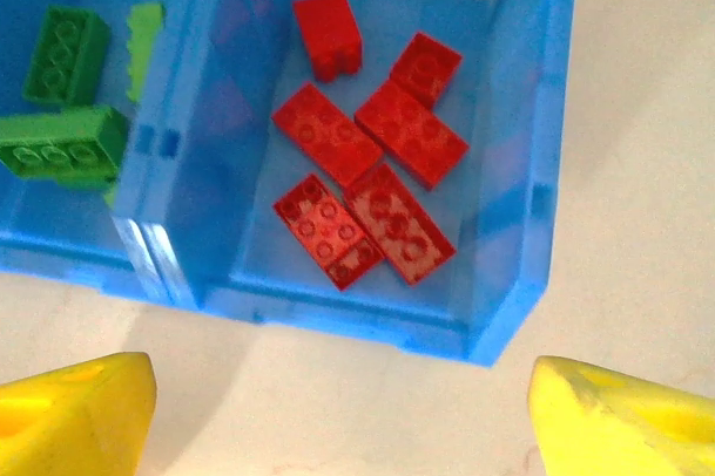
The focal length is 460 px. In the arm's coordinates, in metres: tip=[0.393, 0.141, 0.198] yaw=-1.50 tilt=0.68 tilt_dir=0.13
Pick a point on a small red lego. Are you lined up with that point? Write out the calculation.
Small red lego: at (426, 147)
Going straight down, the gripper lands at: (355, 338)
Error right in the image ≈ 0.040 m
Error up in the image ≈ 0.103 m
Image right, in the arm's axes = (cos(yaw), sin(yaw)) = (cos(-1.50), sin(-1.50)) = (0.071, -0.997)
Image up, in the arm's axes = (-sin(yaw), cos(yaw)) = (0.997, 0.071)
Move = error right × image right + error up × image up = 0.040 × (0.071, -0.997) + 0.103 × (0.997, 0.071) = (0.106, -0.033) m
Target = tip + move = (0.393, 0.141) + (0.106, -0.033) = (0.499, 0.108) m
Distance to move = √(0.106² + (-0.033)²) = 0.111 m
Lined up (within 0.02 m)? 0.111 ≥ 0.02, so no
